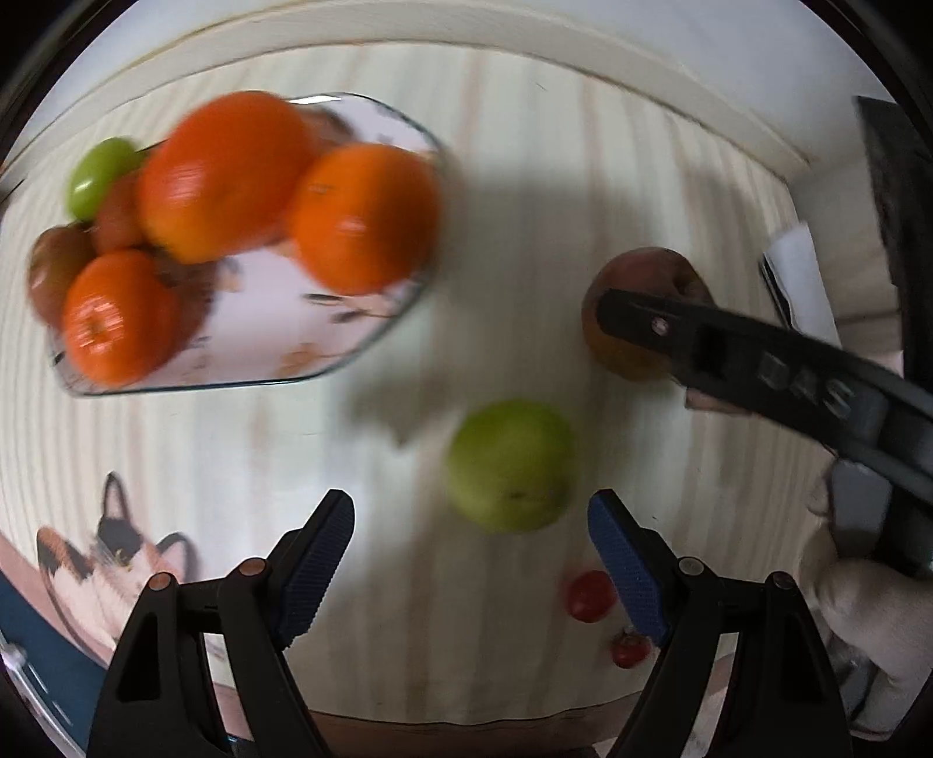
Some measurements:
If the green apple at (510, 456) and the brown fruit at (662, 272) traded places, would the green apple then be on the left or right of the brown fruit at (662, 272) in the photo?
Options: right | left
right
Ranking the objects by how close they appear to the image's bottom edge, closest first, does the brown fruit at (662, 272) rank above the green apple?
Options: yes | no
no
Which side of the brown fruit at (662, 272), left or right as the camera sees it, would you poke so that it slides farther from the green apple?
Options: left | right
left
